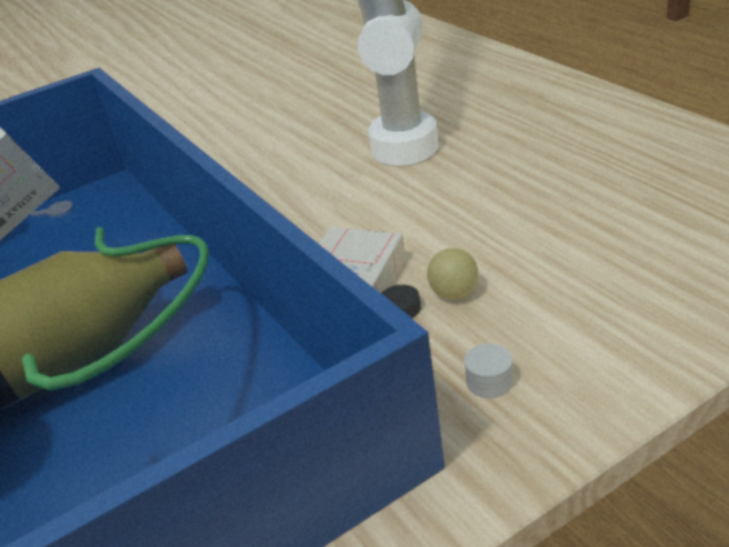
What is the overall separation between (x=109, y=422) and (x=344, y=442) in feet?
0.76

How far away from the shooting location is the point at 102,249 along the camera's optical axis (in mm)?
631

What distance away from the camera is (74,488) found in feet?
1.85

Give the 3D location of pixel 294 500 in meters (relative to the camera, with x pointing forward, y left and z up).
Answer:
(0.466, 0.040, -0.130)

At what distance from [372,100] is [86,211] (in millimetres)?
370

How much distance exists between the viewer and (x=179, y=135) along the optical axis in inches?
28.66

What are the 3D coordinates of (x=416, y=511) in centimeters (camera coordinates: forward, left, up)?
(51.2, -3.3, -15.1)

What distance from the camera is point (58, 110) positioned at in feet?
2.89

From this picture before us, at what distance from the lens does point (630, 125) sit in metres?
0.88

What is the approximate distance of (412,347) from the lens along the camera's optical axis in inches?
18.28

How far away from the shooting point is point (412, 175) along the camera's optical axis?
855mm

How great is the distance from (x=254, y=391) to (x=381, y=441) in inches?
6.38

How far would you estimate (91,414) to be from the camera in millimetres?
623
